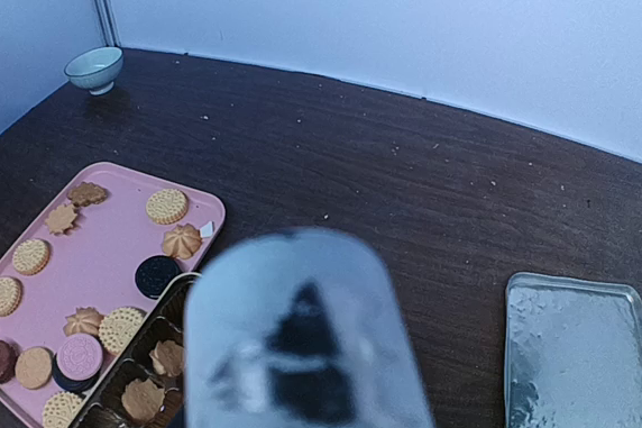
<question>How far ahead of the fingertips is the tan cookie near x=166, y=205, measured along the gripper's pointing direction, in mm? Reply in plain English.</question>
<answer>I'd say 296 millimeters.</answer>
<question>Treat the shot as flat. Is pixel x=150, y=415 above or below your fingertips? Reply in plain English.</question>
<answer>In the shot, pixel x=150, y=415 is below the fingertips.</answer>
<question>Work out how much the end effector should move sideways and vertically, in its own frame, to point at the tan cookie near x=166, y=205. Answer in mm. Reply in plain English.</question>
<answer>Move the gripper 138 millimeters left and 114 millimeters down.</answer>
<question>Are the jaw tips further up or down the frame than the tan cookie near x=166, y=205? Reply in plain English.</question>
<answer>The jaw tips are further down in the frame.</answer>
